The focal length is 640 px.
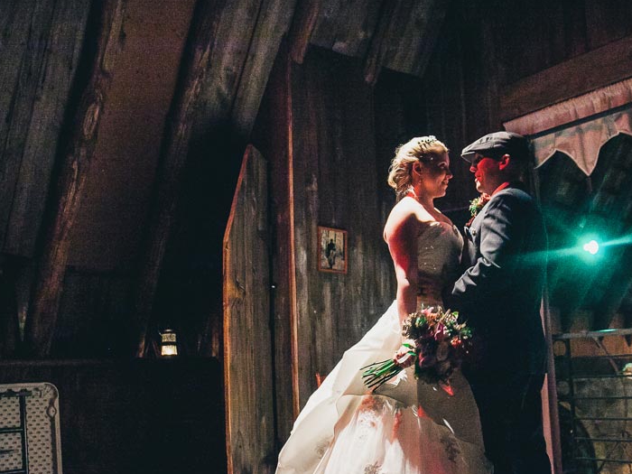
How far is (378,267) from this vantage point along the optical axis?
4.76 meters

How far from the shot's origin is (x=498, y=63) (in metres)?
4.58

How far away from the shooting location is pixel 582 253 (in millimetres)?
9766

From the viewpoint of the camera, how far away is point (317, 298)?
4335 mm

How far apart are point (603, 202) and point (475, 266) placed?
25.2ft

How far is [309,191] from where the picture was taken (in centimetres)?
444

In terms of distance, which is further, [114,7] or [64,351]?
[64,351]

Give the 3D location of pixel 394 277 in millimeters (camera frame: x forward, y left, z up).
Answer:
(4817, -596, -310)

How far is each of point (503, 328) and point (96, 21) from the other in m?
3.33

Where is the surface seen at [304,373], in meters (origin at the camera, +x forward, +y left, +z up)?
(4.15, 0.07, -0.89)

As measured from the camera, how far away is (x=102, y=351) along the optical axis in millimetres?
5504

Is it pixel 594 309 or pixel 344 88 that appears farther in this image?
pixel 594 309

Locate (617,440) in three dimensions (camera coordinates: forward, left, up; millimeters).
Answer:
(3730, -1848, -1244)

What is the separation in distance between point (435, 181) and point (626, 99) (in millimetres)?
1829

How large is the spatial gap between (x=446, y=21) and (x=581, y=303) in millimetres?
7408

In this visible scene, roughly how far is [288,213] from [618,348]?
953 centimetres

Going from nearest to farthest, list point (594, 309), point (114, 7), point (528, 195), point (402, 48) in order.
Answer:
point (528, 195), point (114, 7), point (402, 48), point (594, 309)

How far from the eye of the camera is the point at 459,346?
2306 millimetres

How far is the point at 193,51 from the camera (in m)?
4.61

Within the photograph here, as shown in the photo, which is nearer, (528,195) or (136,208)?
(528,195)

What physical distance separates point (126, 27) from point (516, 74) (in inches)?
103

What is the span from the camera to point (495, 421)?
7.90 ft

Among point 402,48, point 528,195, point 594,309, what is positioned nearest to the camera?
point 528,195
